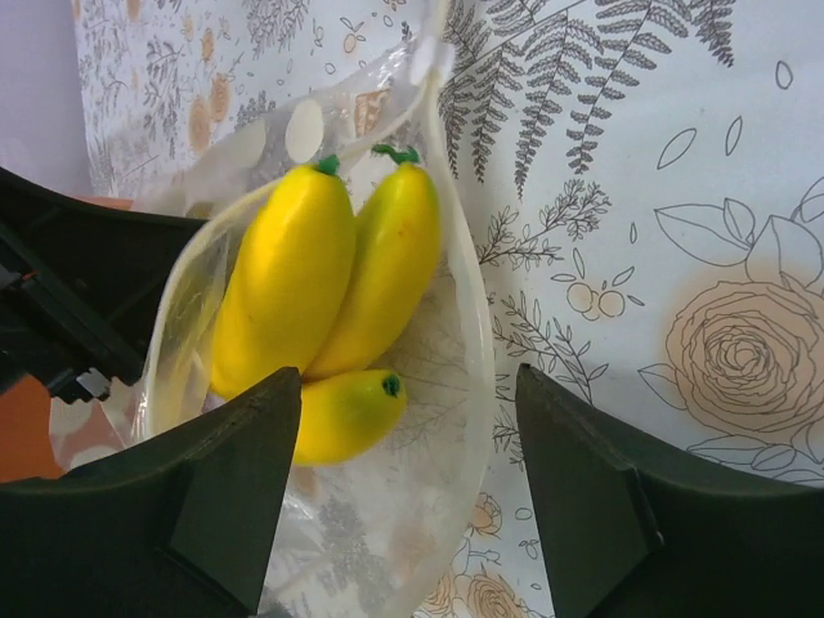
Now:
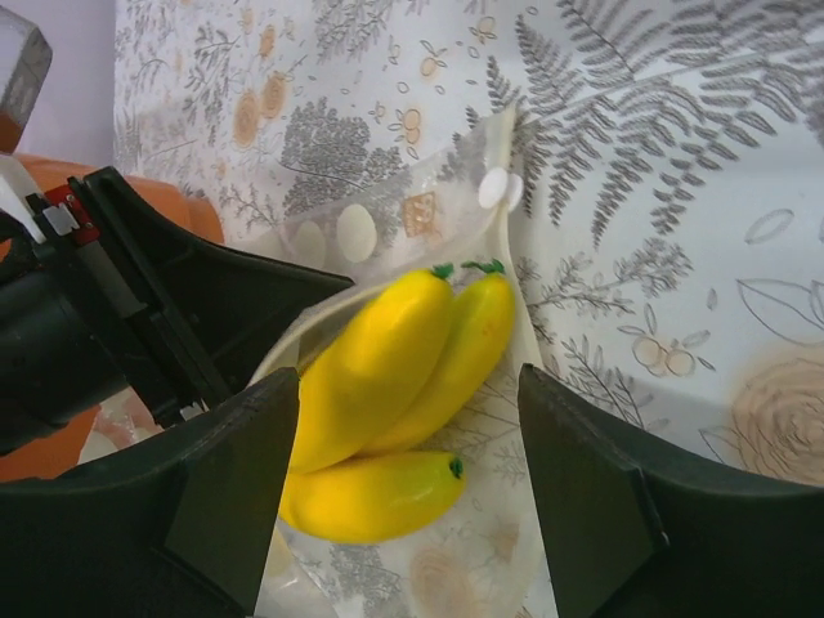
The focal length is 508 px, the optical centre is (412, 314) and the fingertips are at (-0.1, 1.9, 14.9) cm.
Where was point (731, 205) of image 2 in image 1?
[639, 132]
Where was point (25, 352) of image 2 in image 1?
out of view
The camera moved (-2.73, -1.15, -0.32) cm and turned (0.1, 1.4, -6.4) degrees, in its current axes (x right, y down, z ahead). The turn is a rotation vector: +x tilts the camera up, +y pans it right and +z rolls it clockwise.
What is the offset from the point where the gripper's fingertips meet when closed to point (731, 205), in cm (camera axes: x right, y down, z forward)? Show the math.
Same point in image 1: (639, 132)
Lens distortion: small
Without the rotation = (639, 132) rotated by (-0.1, -1.4, 6.4) degrees = (643, 160)
Shift in x = 643 − 731 = -88 px
Pixels from centre = 643 − 412 = 231 px
Depth = (focal length × move right − pixels from centre × move ahead) ÷ shift = (508 × (-2.73) − 231 × (-0.32)) ÷ (-88) = (-1386.84 − (-73.92)) ÷ (-88) = -1312.92 ÷ (-88) = 14.9 cm
Right of the camera ≈ 9.5 cm
Down from the camera ≈ -3.3 cm
Offset = (right, down, depth) − fingertips = (9.5, -3.3, 14.9) − (-0.1, 1.9, 14.9) = (9.6, -5.2, 0.0) cm
Would the fingertips close on that exact spot? no
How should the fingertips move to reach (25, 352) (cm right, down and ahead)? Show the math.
Same point in image 1: out of view, so can't triangulate
Depth ≈ 17.0 cm
Right of the camera ≈ -13.2 cm
Down from the camera ≈ 1.3 cm
Offset = (right, down, depth) − fingertips = (-13.2, 1.3, 17.0) − (-0.1, 1.9, 14.9) = (-13.1, -0.6, 2.1) cm
Would the fingertips close on that exact spot? no
